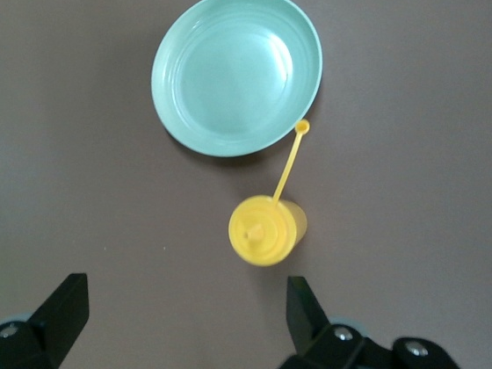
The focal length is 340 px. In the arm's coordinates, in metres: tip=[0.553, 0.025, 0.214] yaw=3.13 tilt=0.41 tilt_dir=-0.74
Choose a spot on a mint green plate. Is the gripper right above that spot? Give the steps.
Mint green plate: at (237, 69)
Going straight down, the gripper lands at: (263, 243)
Error right in the picture: about -0.024 m
Error up in the picture: about 0.202 m
Picture right, in the arm's axes = (cos(yaw), sin(yaw)) = (cos(3.13), sin(3.13)) = (-1.000, 0.012)
Picture up, in the arm's axes = (-sin(yaw), cos(yaw)) = (-0.012, -1.000)
Move = error right * picture right + error up * picture up = -0.024 * (-1.000, 0.012) + 0.202 * (-0.012, -1.000) = (0.022, -0.202) m
Target = tip + move = (0.553, 0.025) + (0.022, -0.202) = (0.575, -0.177) m
Length of the move = sqrt(0.022^2 + (-0.202)^2) = 0.203 m
Lined up (within 0.02 m)? 0.203 >= 0.02, so no
